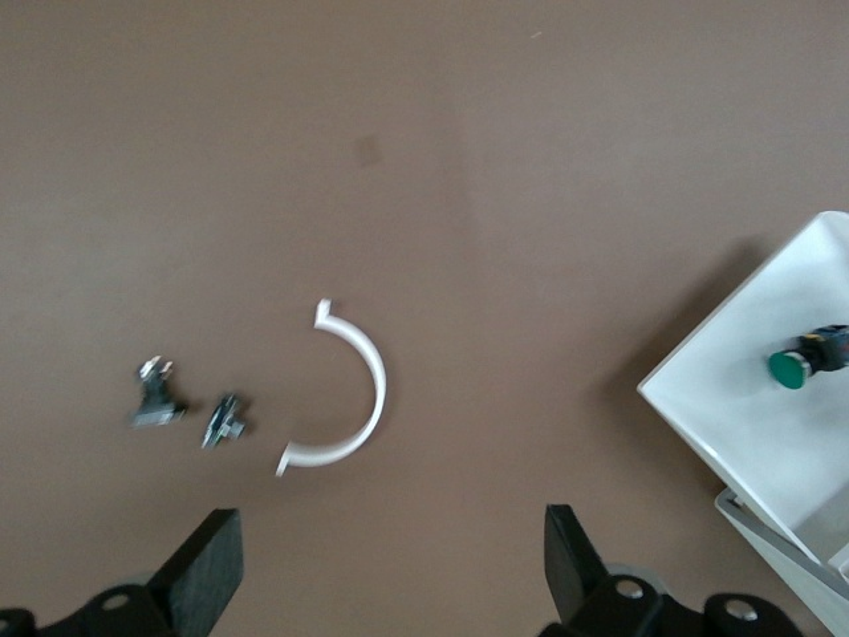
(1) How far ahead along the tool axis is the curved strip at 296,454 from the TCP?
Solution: ~15.7 in
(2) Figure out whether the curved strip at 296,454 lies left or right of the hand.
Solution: left
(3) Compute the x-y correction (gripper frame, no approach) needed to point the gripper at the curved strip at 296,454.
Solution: 5.4 in to the left, then 4.7 in down
